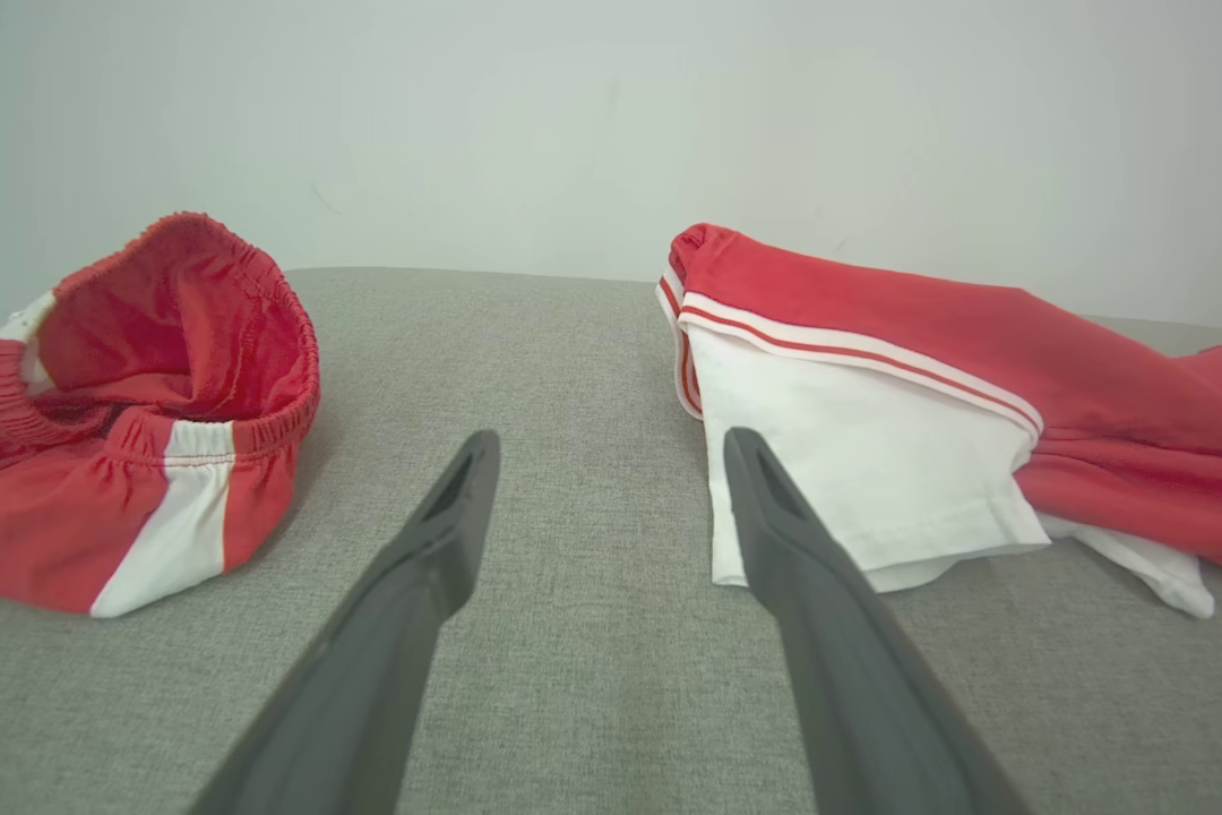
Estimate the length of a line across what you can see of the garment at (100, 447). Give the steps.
Physical span ≈ 11.3 cm
Opposite edges: (23, 310), (181, 588)
Span in the image = √((181 − 23)² + (588 − 310)²) = 320 px
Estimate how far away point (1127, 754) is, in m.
0.18
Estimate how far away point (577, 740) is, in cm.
17.3
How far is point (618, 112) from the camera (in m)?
0.58
